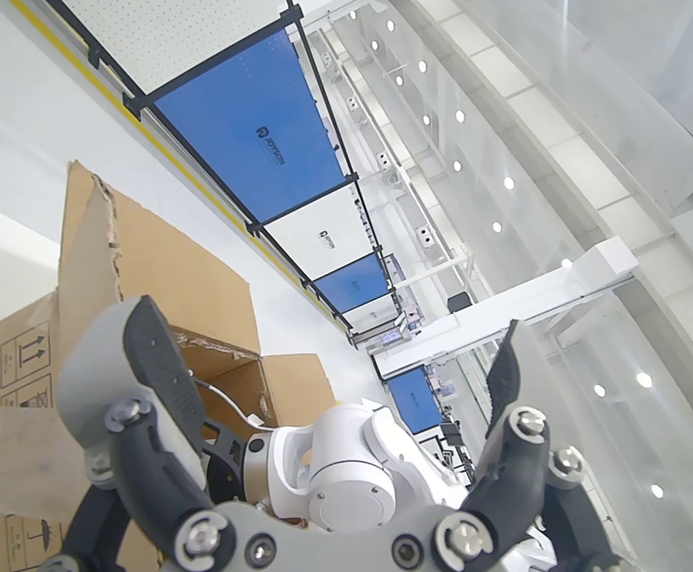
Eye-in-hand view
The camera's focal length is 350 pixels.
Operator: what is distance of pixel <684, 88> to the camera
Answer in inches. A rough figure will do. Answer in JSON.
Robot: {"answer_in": 150}
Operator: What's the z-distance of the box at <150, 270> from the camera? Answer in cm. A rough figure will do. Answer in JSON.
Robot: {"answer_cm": 33}
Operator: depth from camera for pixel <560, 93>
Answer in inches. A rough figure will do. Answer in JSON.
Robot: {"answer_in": 211}
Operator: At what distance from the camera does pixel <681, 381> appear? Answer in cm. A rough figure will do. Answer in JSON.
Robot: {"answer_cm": 451}
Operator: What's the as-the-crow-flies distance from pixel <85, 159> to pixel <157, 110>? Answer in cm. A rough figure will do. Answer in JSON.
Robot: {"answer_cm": 85}
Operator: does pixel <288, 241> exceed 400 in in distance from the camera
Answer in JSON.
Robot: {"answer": false}
